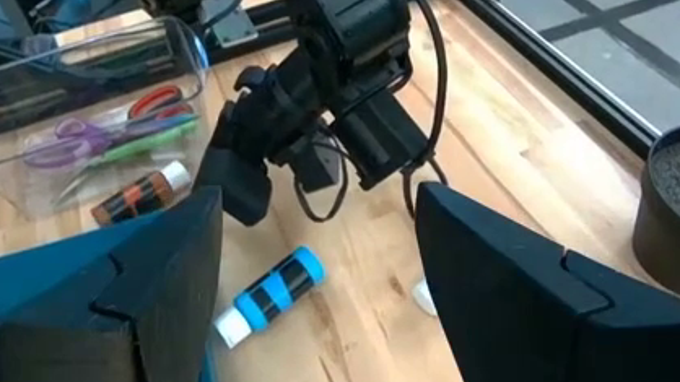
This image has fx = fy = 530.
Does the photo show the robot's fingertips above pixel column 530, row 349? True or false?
true

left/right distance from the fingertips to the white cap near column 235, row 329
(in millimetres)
left by 47 mm

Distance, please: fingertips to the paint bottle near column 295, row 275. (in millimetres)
348 mm

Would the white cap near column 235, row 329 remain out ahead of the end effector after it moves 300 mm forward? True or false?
false

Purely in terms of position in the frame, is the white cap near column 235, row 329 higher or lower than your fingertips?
lower

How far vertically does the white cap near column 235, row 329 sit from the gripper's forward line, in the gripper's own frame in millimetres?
down by 246 mm

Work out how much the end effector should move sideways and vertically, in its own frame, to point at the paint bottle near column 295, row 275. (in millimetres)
right by 1 mm / down by 218 mm

